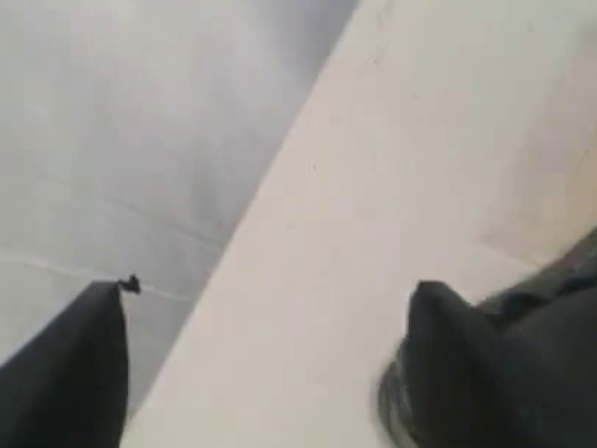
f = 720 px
Between the spot at <385, 172> and the spot at <422, 382>, the object deeper in the scene is the spot at <385, 172>.
The spot at <255, 345> is at a depth of 442 mm.
Seen from the camera, the spot at <522, 5> lies at a depth of 378 mm.
